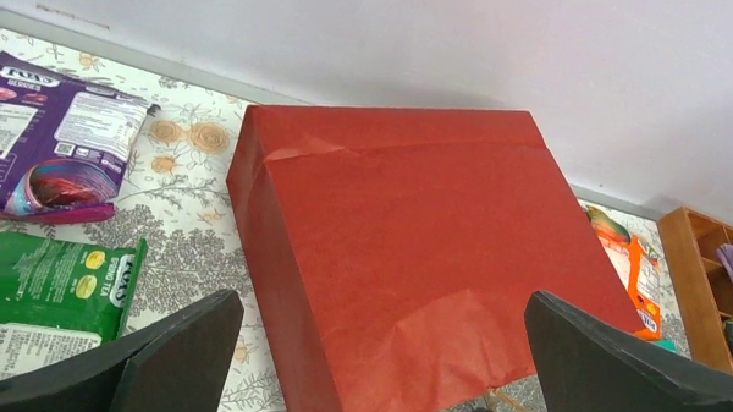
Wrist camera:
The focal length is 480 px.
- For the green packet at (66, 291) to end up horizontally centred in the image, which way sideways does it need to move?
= right
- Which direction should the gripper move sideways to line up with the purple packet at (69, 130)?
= left
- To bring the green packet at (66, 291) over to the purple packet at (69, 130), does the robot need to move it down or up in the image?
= up
